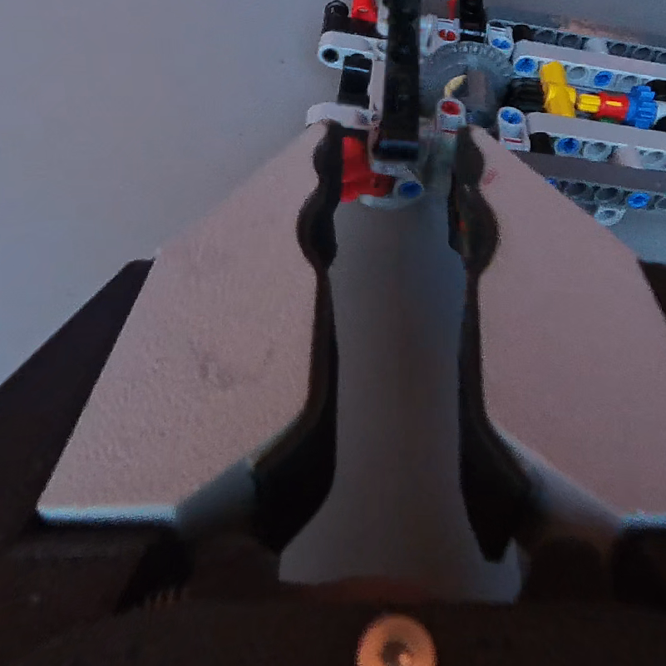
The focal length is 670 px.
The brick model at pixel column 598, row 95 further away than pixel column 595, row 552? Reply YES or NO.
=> YES
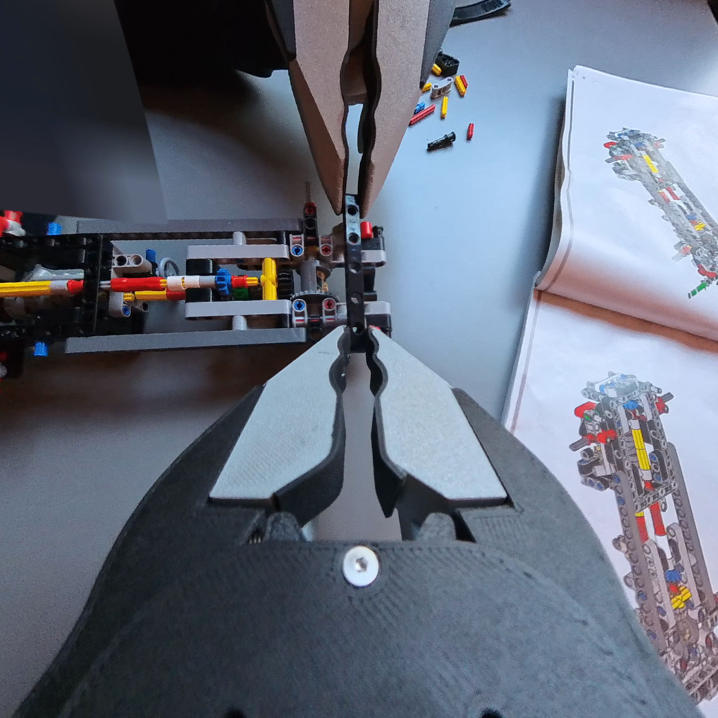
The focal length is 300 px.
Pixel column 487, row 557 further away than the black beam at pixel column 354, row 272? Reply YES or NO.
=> NO
